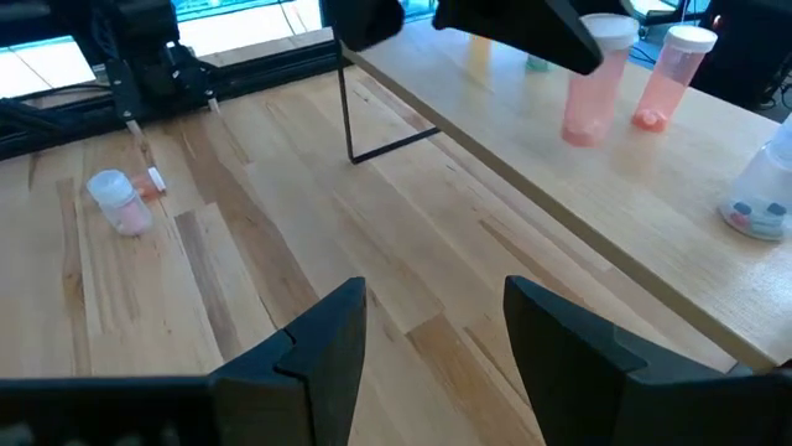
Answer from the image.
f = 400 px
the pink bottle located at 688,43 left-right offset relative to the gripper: Right by 157 mm.
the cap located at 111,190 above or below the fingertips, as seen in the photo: Above.
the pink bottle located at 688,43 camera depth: 235 mm.
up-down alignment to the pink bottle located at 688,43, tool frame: Up by 73 mm.
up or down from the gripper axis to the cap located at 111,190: Down.
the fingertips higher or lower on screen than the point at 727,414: Higher.
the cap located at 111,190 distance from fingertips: 392 mm.
